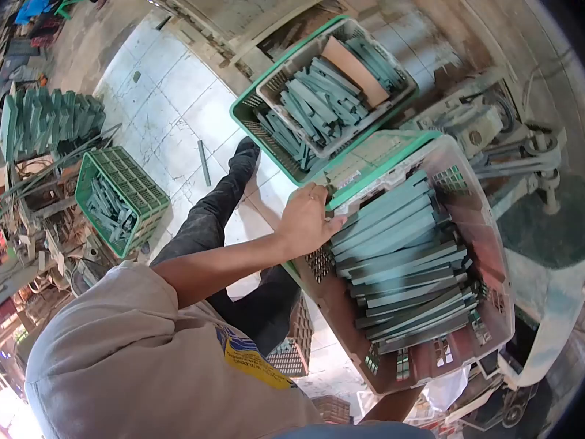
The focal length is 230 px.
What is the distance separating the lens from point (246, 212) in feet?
3.919

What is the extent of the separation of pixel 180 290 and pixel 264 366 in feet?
0.546

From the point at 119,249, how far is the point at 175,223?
410mm

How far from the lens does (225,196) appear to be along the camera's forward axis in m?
0.850

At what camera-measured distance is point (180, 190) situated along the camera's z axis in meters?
1.187

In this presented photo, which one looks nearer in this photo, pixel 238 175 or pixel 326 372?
pixel 238 175

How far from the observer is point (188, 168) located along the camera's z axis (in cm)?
113.3

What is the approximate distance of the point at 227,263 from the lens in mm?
314

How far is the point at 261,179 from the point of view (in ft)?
3.619

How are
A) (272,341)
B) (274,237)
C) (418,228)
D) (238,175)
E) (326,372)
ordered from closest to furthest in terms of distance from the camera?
(274,237)
(418,228)
(272,341)
(238,175)
(326,372)

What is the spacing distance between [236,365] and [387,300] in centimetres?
37.3

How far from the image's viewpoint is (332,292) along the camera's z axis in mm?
485

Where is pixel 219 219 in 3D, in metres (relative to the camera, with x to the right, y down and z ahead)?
(-0.248, 0.001, 0.745)

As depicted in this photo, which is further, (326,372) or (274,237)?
(326,372)

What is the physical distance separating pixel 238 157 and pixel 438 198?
2.790ft

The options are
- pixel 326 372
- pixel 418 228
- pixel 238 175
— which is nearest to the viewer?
pixel 418 228

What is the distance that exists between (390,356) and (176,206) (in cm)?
129.3

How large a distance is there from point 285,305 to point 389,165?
49.0 cm

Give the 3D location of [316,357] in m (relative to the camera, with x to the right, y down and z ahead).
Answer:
(0.223, 1.140, 1.616)

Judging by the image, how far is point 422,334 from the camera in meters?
0.473

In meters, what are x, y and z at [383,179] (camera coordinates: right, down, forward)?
(0.159, -0.069, 0.367)

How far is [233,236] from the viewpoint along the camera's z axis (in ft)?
4.073

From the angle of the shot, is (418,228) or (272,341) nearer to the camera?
(418,228)
